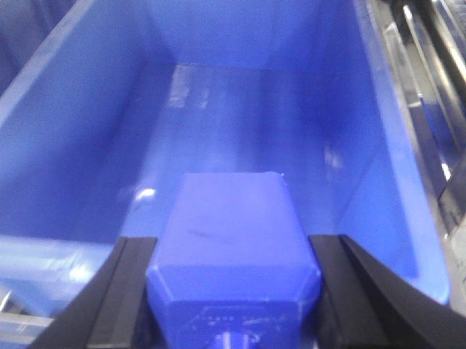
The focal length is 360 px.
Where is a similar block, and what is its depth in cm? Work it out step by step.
Location: (233, 248)
Endpoints: (151, 260), (316, 260)
Size in pixels = 316 - 151 = 165 px
Actual size: about 4.0 cm
Distance from the camera = focal length * actual size / size in pixels = 360 * 4.0 / 165 = 8.7 cm
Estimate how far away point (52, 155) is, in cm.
37.8
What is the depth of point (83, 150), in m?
0.43
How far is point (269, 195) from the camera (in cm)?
12.2
